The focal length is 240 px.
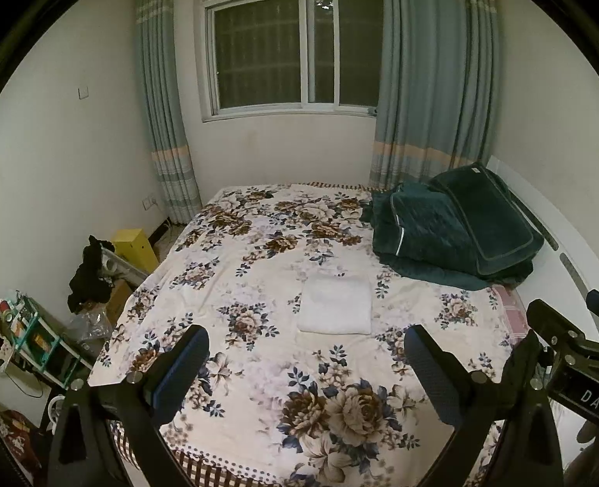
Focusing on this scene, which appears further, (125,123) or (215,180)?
(215,180)

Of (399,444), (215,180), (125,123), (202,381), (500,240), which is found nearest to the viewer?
(399,444)

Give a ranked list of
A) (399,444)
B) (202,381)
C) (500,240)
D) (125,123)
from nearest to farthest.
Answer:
(399,444)
(202,381)
(500,240)
(125,123)

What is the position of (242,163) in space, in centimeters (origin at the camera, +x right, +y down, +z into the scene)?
(-33.4, -47.3, 132.2)

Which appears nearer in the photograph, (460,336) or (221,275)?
(460,336)

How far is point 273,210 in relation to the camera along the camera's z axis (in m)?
0.972

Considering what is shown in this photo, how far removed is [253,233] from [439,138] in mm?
1001

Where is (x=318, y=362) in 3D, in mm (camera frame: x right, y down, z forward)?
(40, 262, 478)

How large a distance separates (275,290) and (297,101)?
1.034m

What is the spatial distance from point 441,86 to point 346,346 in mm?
1176

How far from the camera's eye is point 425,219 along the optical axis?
0.678 m

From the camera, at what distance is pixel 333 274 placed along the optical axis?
2.252 feet

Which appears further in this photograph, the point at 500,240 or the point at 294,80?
the point at 294,80

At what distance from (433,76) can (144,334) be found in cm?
148.4

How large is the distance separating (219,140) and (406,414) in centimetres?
148.1

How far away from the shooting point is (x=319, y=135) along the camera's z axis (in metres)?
1.154

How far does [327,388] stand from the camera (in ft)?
1.403

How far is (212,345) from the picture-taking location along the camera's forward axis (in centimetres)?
50.7

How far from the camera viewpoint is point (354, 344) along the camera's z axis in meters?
0.507

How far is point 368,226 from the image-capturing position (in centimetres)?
86.5

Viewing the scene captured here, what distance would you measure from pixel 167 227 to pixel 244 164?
732mm

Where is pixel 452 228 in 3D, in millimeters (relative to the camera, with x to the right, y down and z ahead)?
(483, -51, 639)

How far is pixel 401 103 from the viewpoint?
2.956 feet
